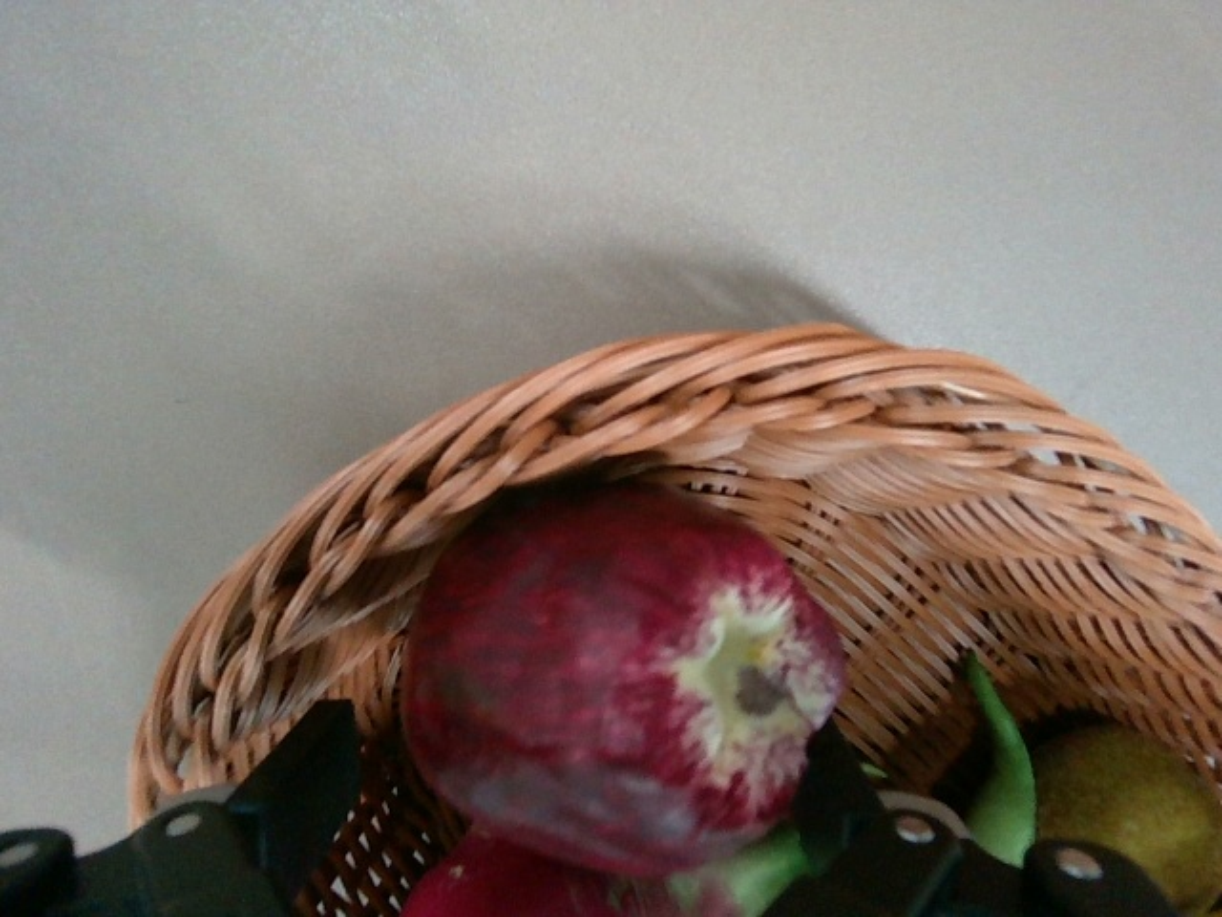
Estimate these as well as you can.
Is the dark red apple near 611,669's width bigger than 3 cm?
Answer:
yes
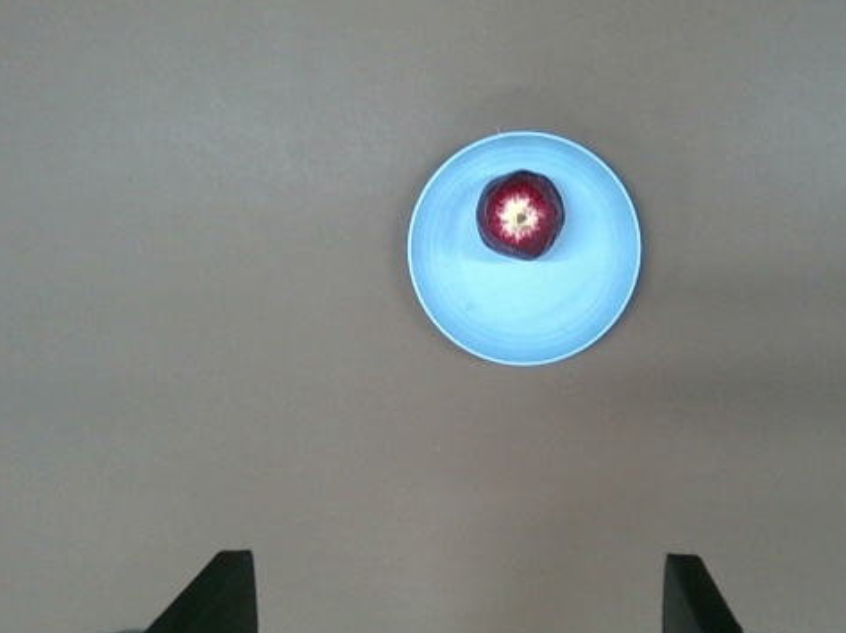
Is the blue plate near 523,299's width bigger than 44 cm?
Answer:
no
